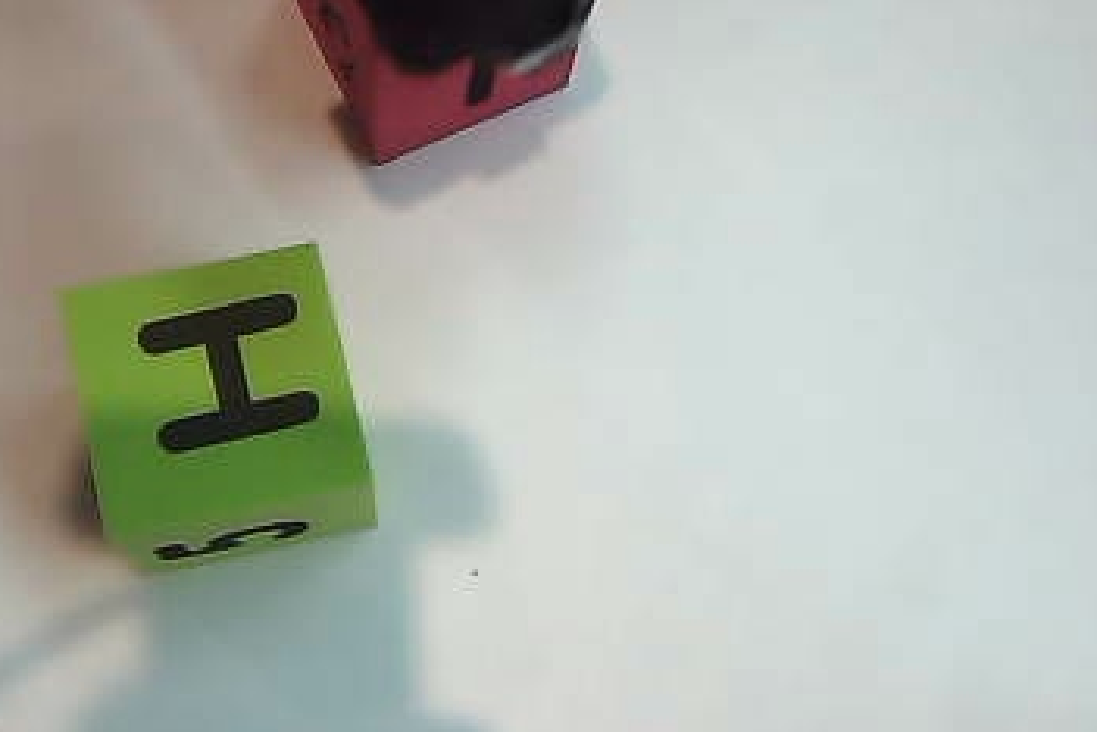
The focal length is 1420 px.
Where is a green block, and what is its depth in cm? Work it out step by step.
Location: (210, 367)
Edge pixels: (89, 435), (347, 384)
Span in pixels = √((347 - 89)² + (435 - 384)²) = 263 px
True span ≈ 4.9 cm
Depth = focal length · true span / span in pixels = 1420 · 4.9 / 263 = 26.5 cm
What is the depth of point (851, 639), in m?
0.316
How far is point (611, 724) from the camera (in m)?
0.310
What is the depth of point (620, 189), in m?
0.334
